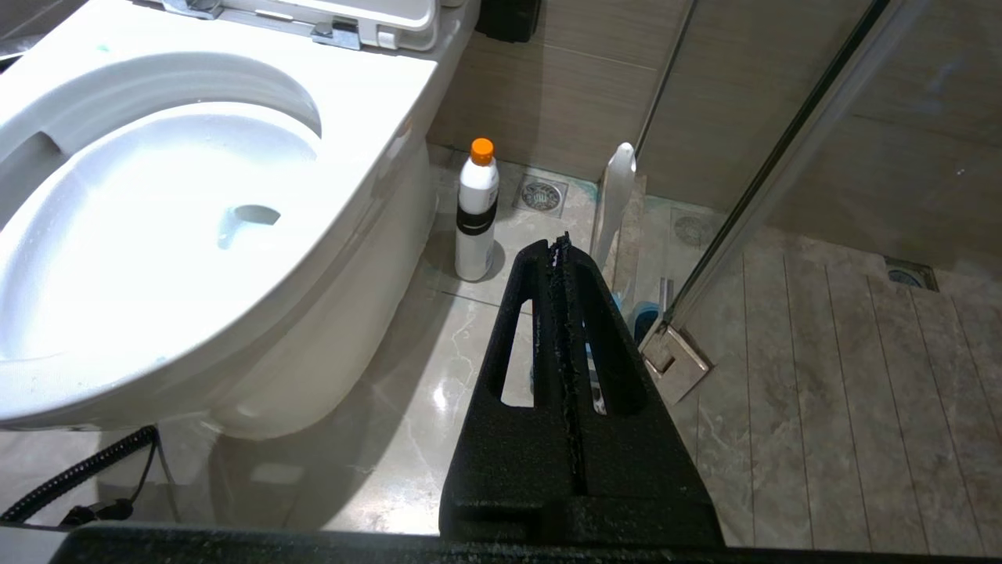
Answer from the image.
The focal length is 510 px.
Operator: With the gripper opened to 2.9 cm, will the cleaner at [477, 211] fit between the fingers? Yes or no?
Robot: No
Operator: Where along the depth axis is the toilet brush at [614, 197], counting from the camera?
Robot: I'd say 0.494 m.
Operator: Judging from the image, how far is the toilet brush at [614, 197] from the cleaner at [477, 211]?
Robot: Best guess: 0.313 m.
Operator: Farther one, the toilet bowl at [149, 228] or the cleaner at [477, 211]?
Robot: It would be the cleaner.
